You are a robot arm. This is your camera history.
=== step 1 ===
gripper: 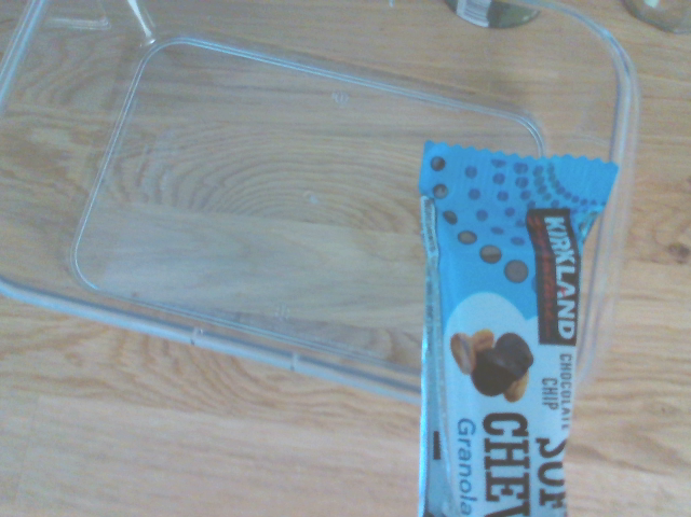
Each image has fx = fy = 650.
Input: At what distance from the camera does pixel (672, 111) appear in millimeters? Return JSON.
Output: {"answer_mm": 380}
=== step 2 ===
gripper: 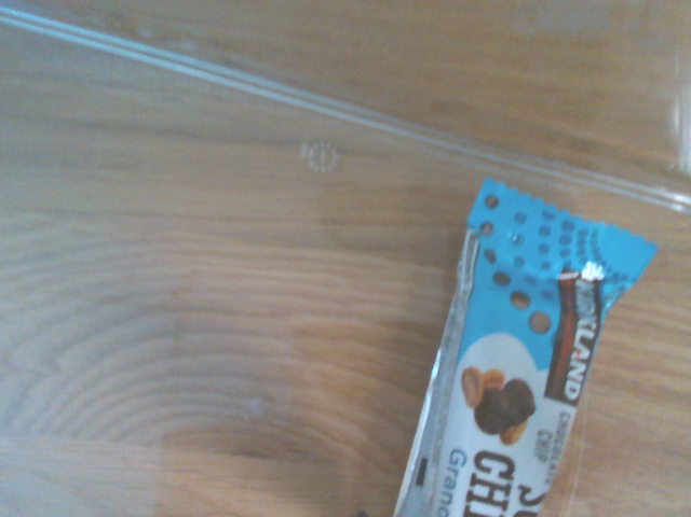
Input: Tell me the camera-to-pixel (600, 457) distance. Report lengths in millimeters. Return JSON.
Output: {"answer_mm": 170}
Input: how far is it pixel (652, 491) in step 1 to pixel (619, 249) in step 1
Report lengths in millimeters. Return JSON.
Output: {"answer_mm": 124}
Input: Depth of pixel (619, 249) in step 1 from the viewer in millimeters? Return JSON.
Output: {"answer_mm": 357}
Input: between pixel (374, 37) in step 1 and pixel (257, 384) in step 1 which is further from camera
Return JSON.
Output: {"answer": "pixel (374, 37) in step 1"}
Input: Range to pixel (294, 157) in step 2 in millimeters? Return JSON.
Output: {"answer_mm": 172}
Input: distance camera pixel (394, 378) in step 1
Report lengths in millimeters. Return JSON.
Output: {"answer_mm": 340}
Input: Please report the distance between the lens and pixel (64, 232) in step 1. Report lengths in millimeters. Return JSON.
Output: {"answer_mm": 362}
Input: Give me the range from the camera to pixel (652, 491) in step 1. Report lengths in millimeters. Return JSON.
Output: {"answer_mm": 322}
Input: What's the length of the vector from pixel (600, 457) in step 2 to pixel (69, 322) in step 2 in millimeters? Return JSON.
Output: {"answer_mm": 139}
